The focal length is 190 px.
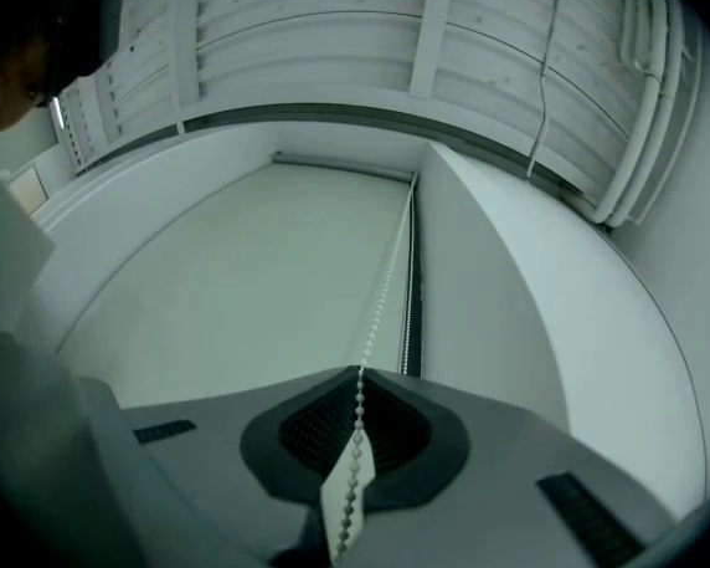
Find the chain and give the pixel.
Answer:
(385,281)

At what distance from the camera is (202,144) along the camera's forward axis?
0.465 m

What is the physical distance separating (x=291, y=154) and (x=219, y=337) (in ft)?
3.159

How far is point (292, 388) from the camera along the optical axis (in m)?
0.079

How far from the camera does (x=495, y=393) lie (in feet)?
0.409

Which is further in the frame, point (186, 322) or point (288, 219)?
point (288, 219)

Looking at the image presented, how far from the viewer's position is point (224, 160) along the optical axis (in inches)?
23.16

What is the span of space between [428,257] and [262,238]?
1.390 ft

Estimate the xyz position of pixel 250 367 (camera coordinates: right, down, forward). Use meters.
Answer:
(-0.166, 0.134, 0.266)

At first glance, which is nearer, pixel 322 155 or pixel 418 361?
pixel 418 361

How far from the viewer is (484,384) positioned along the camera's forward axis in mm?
143

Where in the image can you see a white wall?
(508, 302)

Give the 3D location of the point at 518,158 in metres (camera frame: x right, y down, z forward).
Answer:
(0.944, -0.705, 0.730)

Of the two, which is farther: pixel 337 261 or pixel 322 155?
pixel 322 155

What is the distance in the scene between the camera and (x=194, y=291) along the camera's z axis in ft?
1.086

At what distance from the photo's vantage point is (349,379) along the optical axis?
93 mm

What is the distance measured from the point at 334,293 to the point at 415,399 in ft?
1.027

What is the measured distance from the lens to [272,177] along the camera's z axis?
2.390 feet

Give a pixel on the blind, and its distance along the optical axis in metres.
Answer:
[235,288], 0.351 metres

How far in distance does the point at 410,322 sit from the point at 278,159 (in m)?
1.007
